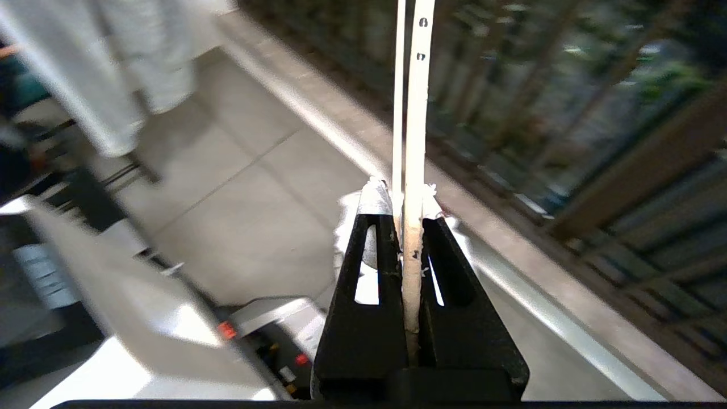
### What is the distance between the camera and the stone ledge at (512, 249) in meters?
Around 1.11 m.

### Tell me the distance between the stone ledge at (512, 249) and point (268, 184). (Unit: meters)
Roughly 0.95 m.

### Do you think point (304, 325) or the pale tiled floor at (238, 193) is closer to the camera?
Point (304, 325), it seems.

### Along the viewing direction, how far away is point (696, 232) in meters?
It's 0.76 m away.

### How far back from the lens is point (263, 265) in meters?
About 1.36 m from the camera.

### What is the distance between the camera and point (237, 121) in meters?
It's 1.63 m away.

